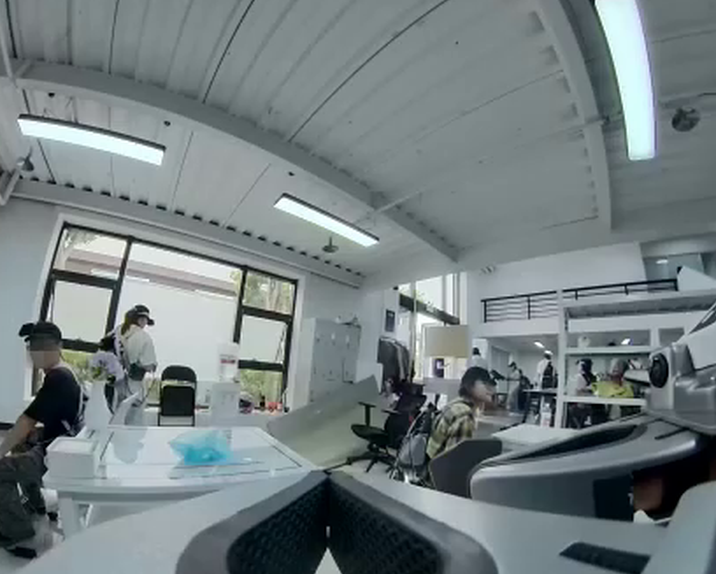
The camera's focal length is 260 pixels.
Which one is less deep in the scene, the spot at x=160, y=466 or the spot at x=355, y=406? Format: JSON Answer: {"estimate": "spot at x=160, y=466"}
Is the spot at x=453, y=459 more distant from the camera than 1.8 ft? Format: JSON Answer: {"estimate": true}
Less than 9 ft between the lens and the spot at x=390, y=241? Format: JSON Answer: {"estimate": false}
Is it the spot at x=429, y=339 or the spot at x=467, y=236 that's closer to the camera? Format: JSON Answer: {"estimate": "spot at x=467, y=236"}
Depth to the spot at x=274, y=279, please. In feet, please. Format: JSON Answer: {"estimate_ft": 14.0}
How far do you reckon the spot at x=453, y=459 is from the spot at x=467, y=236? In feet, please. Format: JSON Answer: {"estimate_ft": 9.2}
